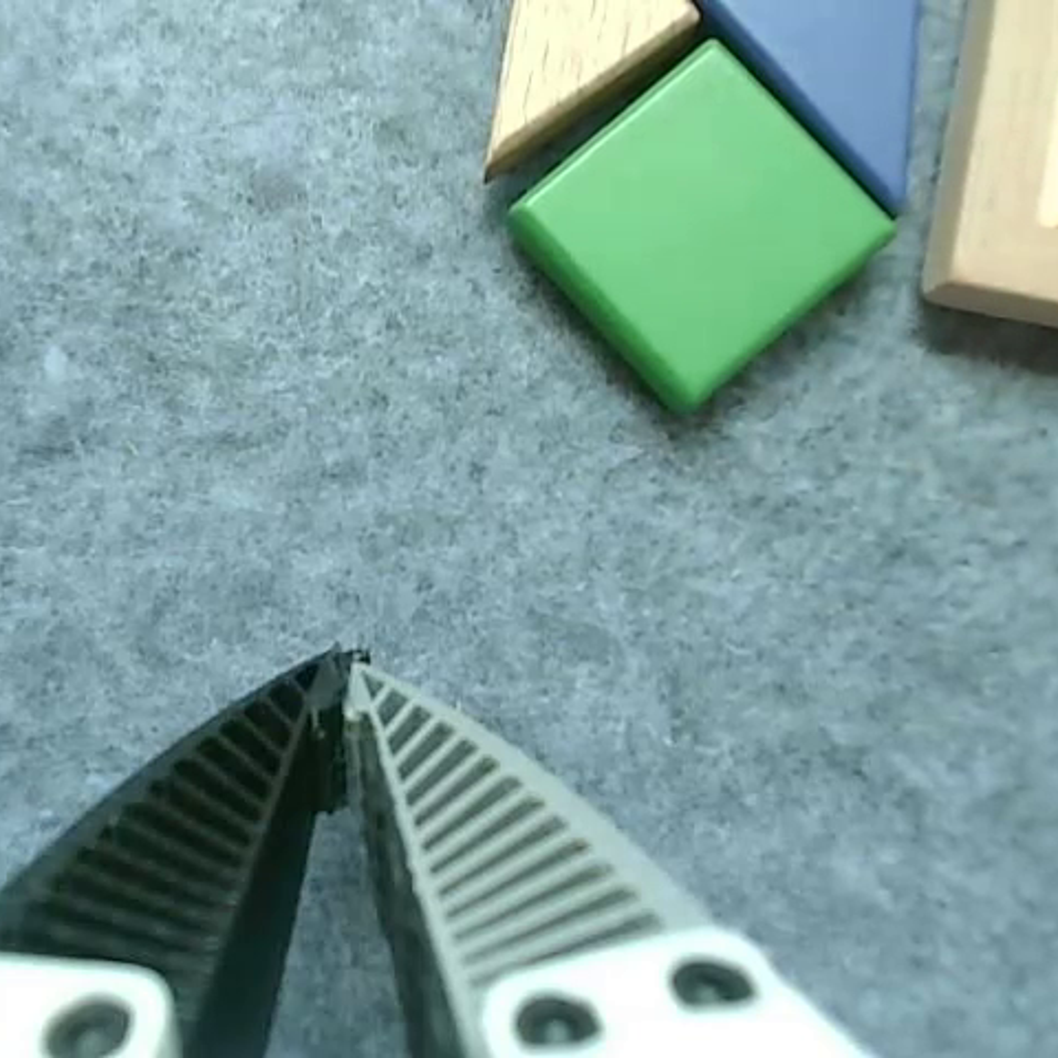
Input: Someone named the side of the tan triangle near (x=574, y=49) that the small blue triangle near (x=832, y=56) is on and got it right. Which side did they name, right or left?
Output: Right
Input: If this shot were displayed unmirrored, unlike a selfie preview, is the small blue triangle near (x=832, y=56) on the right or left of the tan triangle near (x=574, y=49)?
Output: Right
